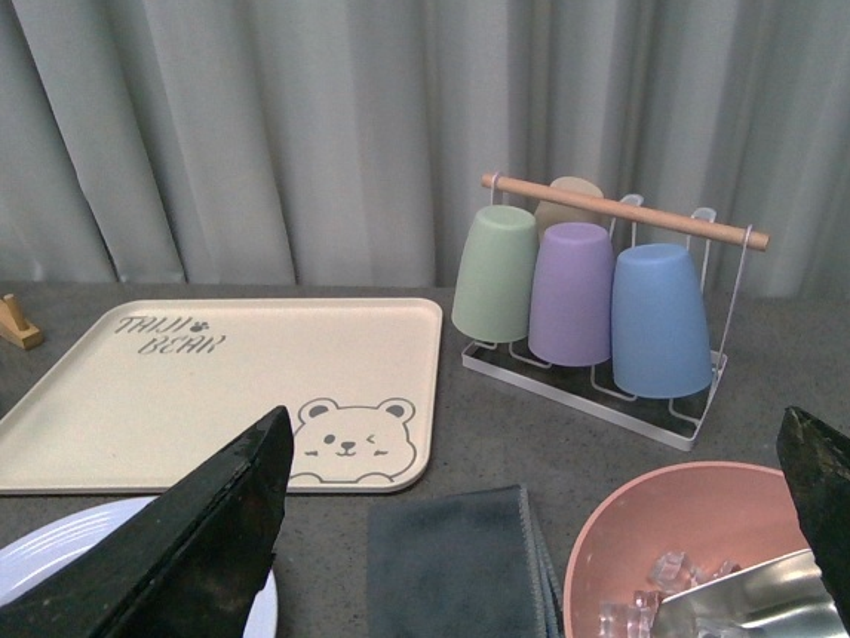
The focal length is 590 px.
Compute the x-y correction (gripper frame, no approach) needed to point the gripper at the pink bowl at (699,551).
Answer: right by 130 millimeters / down by 253 millimeters
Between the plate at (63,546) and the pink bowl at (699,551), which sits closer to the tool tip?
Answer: the pink bowl
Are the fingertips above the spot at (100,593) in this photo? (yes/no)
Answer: yes
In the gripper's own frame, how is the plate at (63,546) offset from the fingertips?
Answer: left by 285 millimeters / down by 275 millimeters / forward by 176 millimeters
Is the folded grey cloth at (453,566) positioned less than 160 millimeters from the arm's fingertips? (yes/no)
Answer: no
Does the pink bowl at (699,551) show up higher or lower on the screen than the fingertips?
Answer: lower
